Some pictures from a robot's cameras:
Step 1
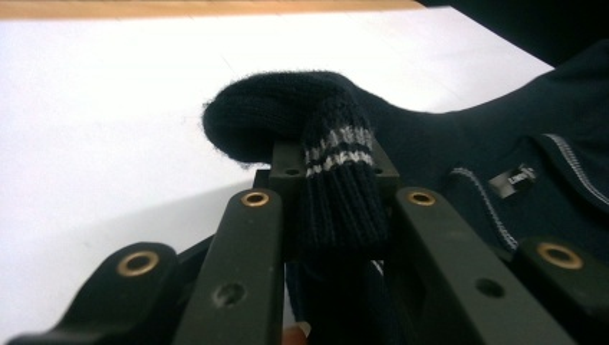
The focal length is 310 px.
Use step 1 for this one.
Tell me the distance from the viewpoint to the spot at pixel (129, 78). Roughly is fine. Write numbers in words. two hundred seventy-two millimetres
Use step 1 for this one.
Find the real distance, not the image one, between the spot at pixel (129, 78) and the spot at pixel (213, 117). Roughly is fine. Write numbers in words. two hundred two millimetres
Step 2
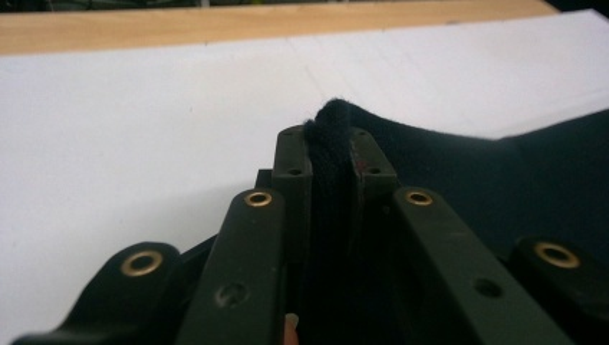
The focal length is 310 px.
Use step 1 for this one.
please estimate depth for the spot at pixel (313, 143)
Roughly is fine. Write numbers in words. one hundred two millimetres
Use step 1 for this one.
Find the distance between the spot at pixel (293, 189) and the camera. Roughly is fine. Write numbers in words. ninety millimetres
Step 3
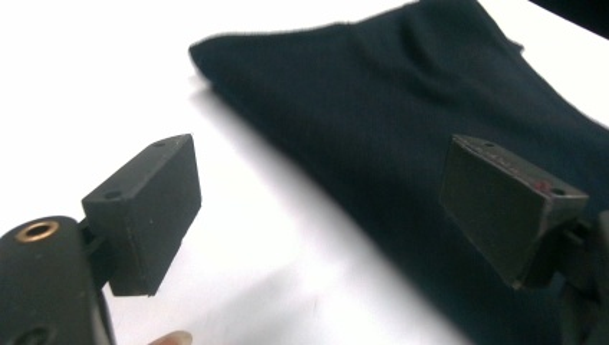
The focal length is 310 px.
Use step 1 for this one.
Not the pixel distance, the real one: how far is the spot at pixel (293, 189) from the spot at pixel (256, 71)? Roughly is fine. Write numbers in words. two hundred sixty-two millimetres
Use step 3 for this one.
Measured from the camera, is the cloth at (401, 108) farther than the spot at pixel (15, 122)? yes
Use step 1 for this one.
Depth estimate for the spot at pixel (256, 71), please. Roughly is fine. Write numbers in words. three hundred twenty-three millimetres
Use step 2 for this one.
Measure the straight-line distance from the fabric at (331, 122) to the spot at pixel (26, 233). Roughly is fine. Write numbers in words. one hundred seventy-three millimetres
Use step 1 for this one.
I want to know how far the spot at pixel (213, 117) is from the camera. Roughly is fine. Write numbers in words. one hundred twenty millimetres
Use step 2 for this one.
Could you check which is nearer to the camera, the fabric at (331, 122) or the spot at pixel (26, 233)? the fabric at (331, 122)
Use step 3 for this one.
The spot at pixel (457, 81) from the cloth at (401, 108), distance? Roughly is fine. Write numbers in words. sixty-seven millimetres
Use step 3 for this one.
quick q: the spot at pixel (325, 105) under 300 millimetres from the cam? yes
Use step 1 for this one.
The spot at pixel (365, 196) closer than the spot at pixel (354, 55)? yes
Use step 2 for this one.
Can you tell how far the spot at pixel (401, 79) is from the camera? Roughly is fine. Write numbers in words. three hundred four millimetres
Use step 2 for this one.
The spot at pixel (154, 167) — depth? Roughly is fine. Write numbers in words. one hundred ninety-eight millimetres
